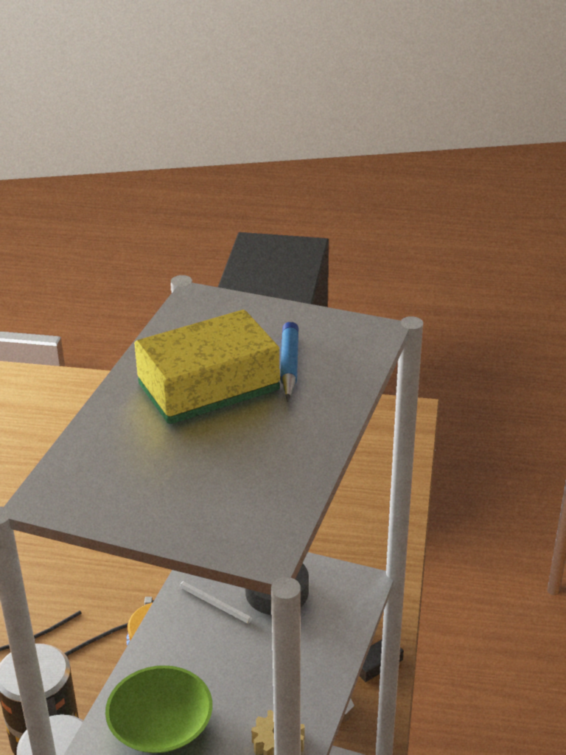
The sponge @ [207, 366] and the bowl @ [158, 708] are 0.310 m apart.
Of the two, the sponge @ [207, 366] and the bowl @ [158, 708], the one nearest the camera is the sponge.
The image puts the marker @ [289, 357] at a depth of 0.876 m.
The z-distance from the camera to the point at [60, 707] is 1.221 m.
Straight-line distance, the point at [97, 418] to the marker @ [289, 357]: 0.143 m.
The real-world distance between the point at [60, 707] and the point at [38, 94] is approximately 3.307 m.
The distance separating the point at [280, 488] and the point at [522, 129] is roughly 3.971 m.
